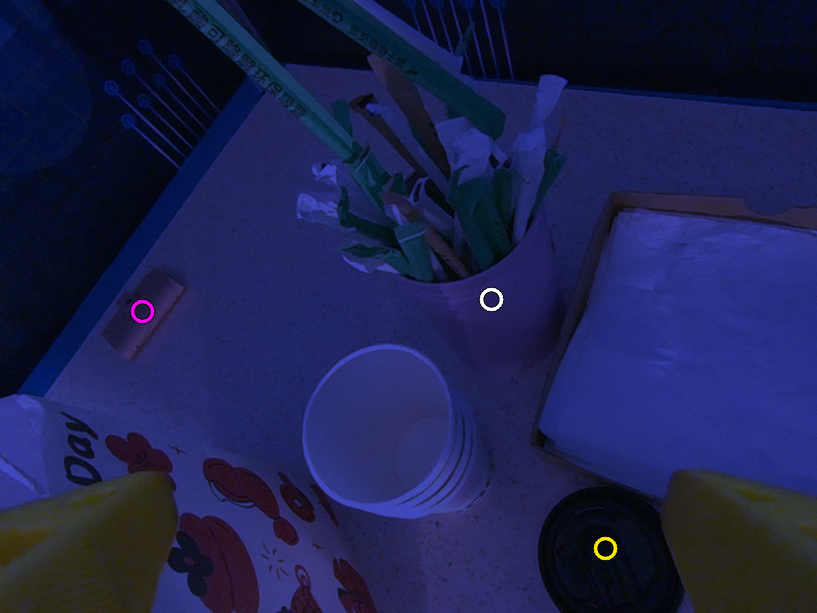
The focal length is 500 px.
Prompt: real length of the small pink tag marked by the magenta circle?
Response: Around 110 mm long.

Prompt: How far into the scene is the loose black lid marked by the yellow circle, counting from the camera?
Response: Roughly 312 mm from the viewpoint.

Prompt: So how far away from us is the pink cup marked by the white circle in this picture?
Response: Its depth is about 307 mm.

